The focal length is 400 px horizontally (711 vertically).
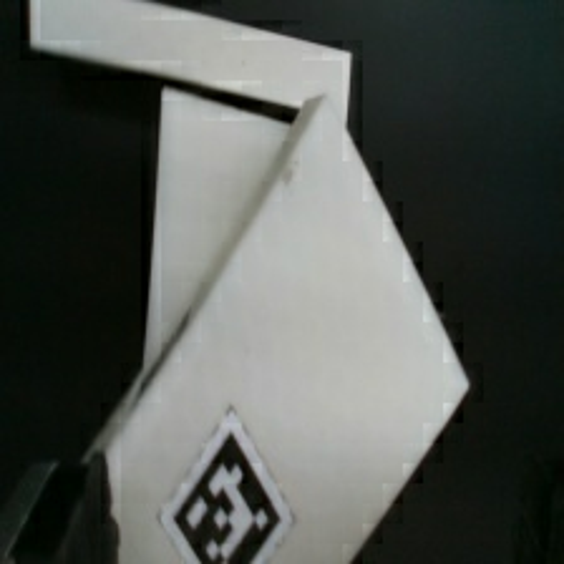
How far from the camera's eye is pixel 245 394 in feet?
0.351
